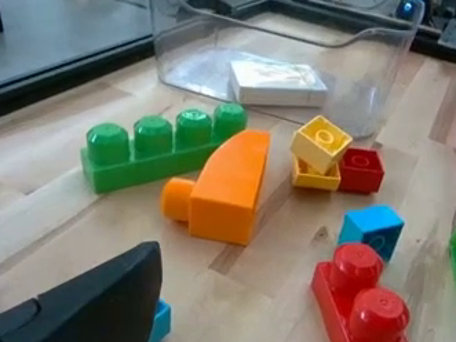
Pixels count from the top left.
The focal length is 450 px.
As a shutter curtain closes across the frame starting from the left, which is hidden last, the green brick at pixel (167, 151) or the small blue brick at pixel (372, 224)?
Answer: The small blue brick
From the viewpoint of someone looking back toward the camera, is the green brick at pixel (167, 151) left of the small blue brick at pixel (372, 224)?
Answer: No
